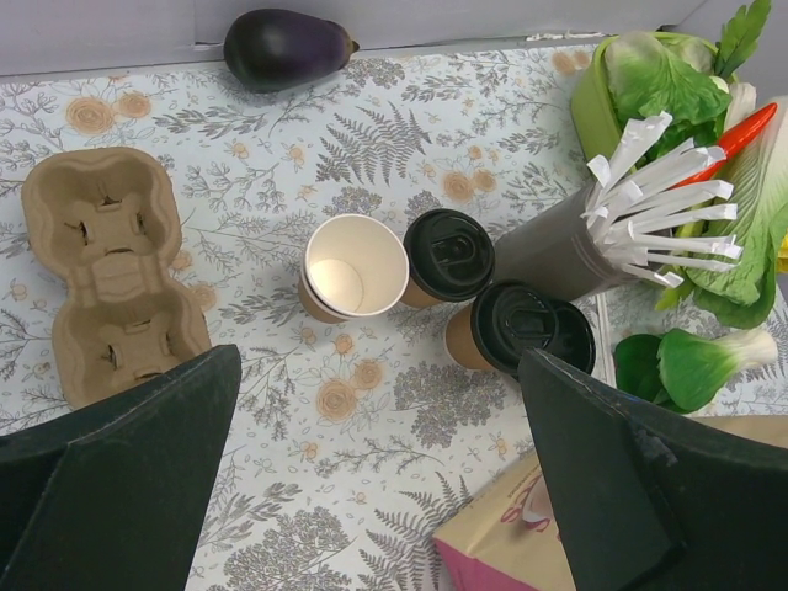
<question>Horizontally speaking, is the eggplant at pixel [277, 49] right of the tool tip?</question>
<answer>Nope.</answer>
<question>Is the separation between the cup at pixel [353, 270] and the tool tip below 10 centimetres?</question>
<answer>Nope.</answer>
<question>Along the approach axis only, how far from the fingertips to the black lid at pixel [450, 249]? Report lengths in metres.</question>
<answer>Around 0.228 metres.</answer>
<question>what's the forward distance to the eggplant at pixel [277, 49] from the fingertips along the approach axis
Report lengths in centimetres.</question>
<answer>Around 39.9 centimetres.</answer>
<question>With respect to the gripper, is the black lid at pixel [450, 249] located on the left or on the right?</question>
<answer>Right.</answer>
